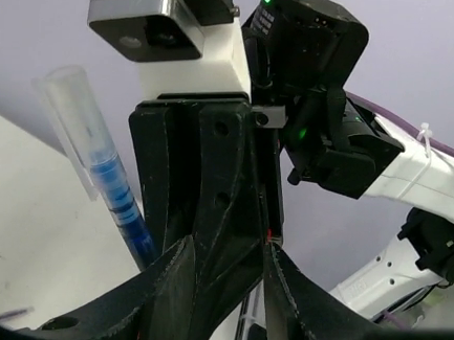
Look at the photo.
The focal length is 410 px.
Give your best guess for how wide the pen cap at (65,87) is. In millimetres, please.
11 millimetres.
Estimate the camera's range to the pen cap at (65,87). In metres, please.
0.110 metres.
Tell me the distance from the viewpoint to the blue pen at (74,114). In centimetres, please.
11.5 centimetres.
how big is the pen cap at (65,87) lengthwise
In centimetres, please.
2.9 centimetres.
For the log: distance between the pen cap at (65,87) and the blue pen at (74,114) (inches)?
0.3 inches.
